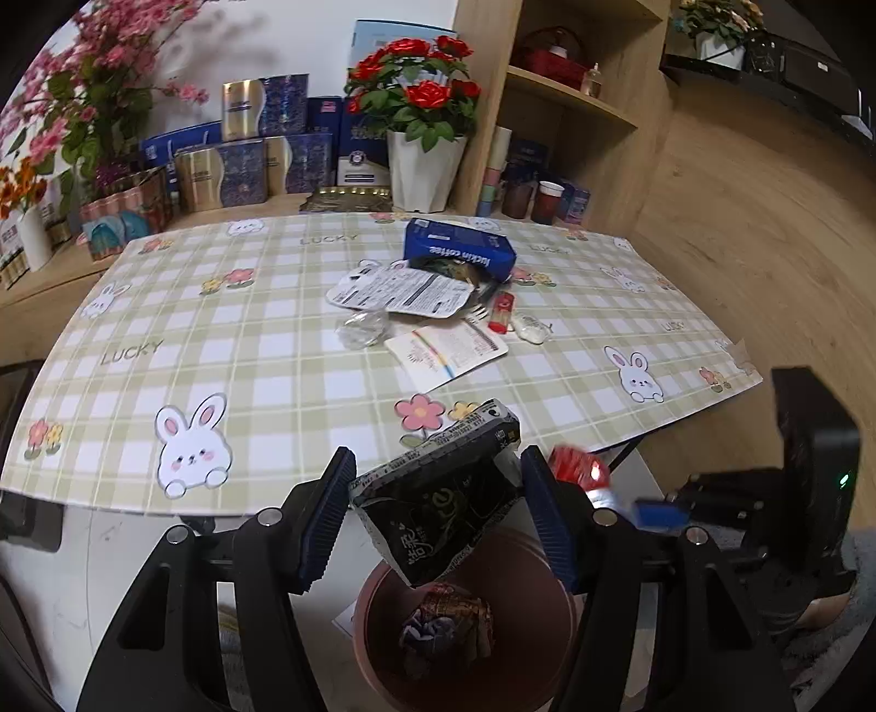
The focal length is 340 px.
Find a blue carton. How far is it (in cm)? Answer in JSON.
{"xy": [427, 238], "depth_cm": 41.3}
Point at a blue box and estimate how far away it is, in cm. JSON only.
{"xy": [363, 154], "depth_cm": 76.7}
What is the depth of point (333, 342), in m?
0.33
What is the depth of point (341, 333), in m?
0.34
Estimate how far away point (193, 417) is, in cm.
23.3
